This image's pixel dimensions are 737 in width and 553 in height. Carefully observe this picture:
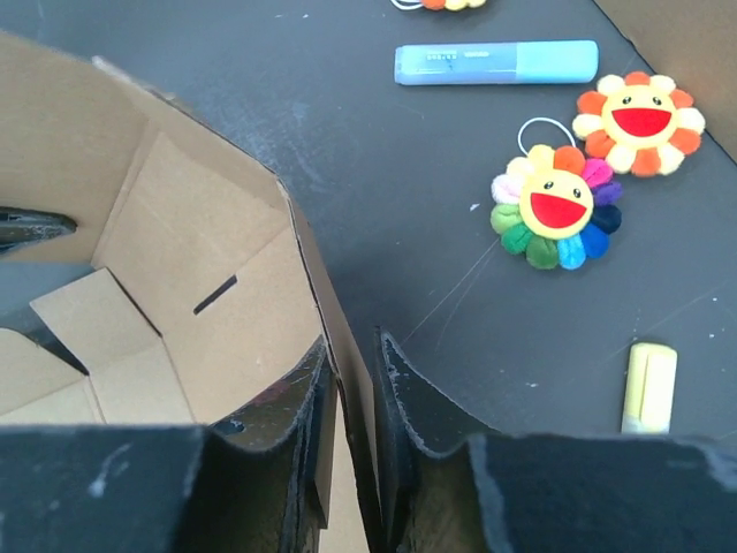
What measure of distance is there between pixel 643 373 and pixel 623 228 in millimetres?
85

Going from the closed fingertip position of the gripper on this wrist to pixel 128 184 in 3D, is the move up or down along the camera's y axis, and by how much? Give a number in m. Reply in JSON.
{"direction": "up", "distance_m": 0.067}

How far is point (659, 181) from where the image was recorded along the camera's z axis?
0.871 ft

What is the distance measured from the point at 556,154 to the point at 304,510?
0.816 feet

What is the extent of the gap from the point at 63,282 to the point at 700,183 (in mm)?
412

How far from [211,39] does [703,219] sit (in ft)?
1.09

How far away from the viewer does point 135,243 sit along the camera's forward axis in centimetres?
24.8

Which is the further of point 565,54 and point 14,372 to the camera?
point 14,372

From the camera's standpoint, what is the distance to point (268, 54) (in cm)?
29.8

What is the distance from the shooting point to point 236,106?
299 millimetres

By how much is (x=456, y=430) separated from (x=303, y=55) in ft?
0.94

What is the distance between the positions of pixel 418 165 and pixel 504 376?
14.0cm

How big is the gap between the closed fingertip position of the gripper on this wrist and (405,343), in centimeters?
13.4

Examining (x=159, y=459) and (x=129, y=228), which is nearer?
(x=159, y=459)

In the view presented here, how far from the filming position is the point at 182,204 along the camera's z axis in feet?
0.72

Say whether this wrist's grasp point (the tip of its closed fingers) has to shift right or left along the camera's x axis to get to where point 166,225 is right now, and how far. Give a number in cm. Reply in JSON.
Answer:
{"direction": "left", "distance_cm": 10.0}

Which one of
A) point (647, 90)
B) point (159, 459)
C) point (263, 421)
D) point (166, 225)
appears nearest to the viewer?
point (159, 459)

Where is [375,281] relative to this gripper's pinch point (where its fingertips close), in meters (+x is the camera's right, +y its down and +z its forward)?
(0.008, -0.019, 0.134)

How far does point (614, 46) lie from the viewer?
10.67 inches

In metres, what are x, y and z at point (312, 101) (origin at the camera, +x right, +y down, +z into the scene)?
(-0.036, -0.116, 0.293)

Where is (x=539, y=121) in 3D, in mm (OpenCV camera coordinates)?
(105, -97, 275)

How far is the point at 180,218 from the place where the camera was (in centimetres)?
22.5

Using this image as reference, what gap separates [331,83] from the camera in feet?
0.96

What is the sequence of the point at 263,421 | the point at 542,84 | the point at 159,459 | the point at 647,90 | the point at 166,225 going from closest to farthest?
the point at 159,459
the point at 263,421
the point at 166,225
the point at 647,90
the point at 542,84

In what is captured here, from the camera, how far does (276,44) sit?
29.7 cm

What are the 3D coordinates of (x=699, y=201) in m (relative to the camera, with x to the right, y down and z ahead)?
(0.195, -0.047, 0.262)
